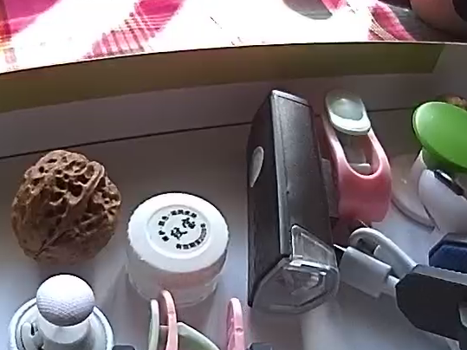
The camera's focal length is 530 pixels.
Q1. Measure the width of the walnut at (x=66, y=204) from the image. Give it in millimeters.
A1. I'd estimate 28 mm.

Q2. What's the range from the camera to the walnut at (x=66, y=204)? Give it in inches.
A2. About 5 in.

